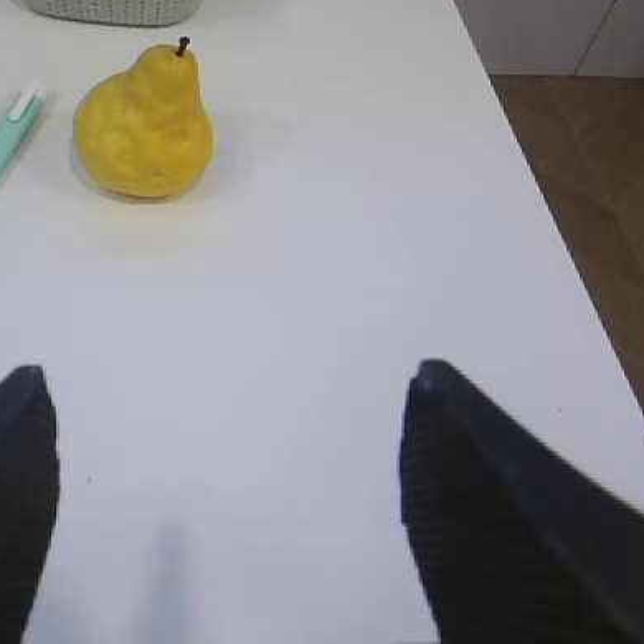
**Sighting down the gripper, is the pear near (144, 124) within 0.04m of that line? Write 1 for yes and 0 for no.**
0

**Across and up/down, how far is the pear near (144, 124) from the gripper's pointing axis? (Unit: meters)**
left: 0.036m, down: 0.053m

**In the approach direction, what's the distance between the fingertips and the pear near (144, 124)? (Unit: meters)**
0.290m

